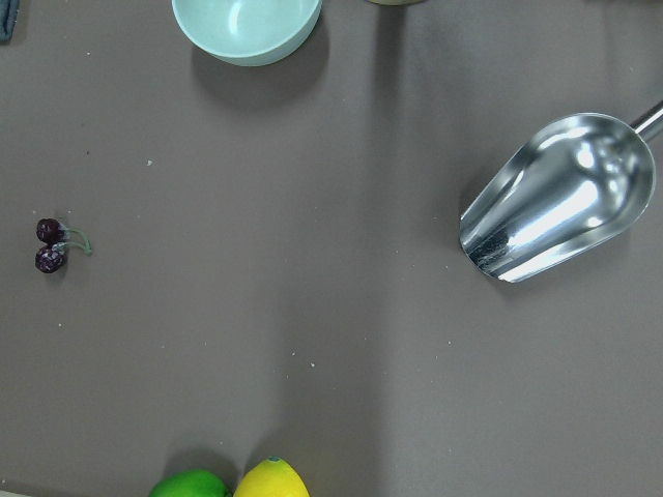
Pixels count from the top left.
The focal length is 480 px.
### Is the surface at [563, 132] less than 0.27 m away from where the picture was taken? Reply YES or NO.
NO

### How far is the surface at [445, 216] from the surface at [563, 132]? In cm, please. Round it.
Roughly 11 cm in a straight line.

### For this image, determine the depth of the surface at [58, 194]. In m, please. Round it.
Approximately 0.47 m.

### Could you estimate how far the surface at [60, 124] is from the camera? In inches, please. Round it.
Depth: 19 in.

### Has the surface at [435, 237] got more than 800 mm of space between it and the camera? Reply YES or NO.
NO

